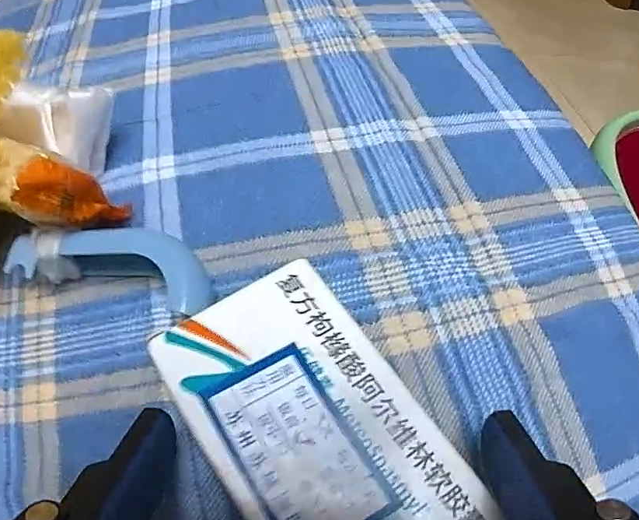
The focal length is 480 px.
1. The spot at pixel (196, 56) or the spot at pixel (571, 272), farther from camera?
The more distant is the spot at pixel (196, 56).
2. Which one is closer up, the spot at pixel (231, 430) or the spot at pixel (505, 58)?
The spot at pixel (231, 430) is nearer the lens.
3. What is the distance between the spot at pixel (196, 56) and the spot at pixel (231, 430), measured point to point?
approx 7.2 inches
4. What's the z-distance of the spot at pixel (278, 282) from the camera?
About 4.9 inches.
